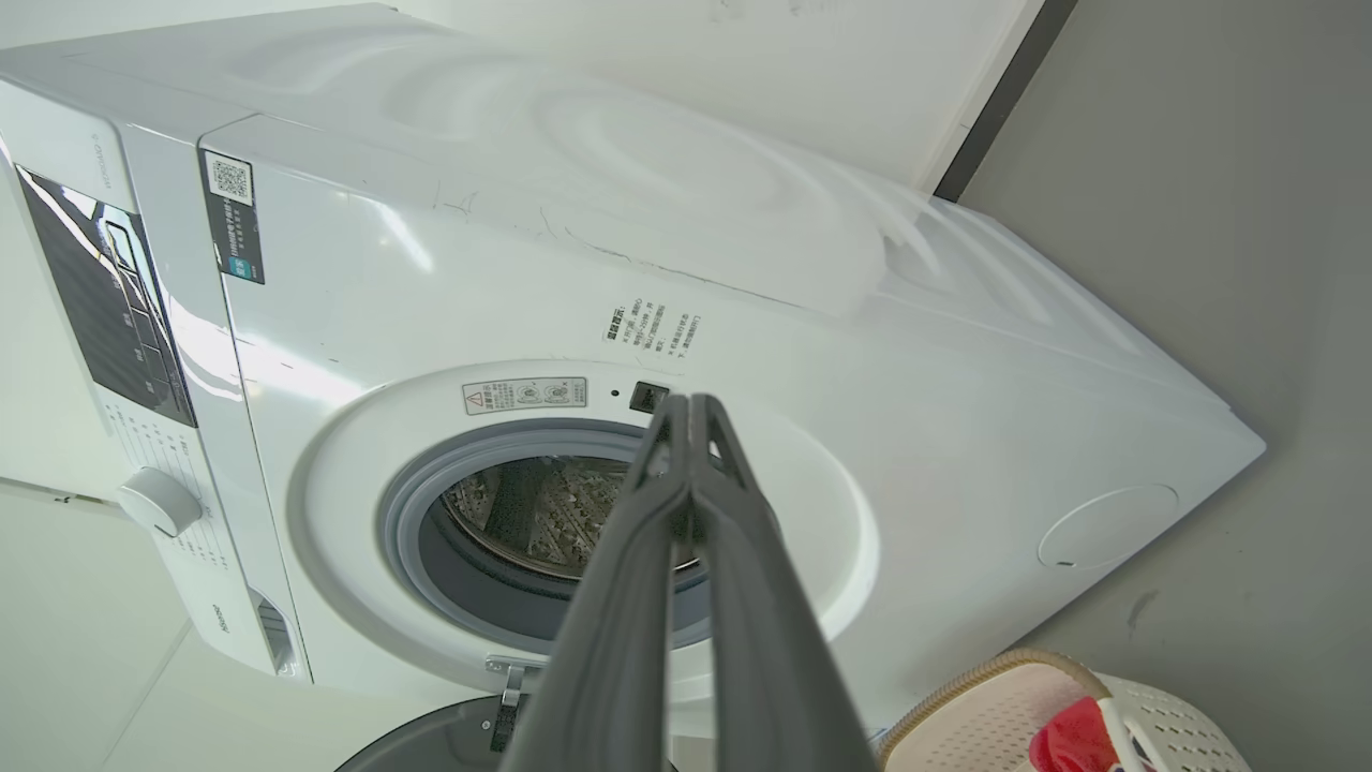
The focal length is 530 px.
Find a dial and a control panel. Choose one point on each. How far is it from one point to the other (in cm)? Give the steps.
Dial: pixel (158, 502), depth ≈ 37.2 cm
Control panel: pixel (107, 300), depth ≈ 29.2 cm
Gap across the image ≈ 14.5 cm
Depth gap = 37.2 − 29.2 = 8.0 cm
Straight-line distance = √(gap across the image² + depth gap²) = √(14.5² + 8.0²) = 16.6 cm
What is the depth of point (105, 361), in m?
0.323
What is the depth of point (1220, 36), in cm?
49.8
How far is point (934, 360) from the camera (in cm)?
31.7
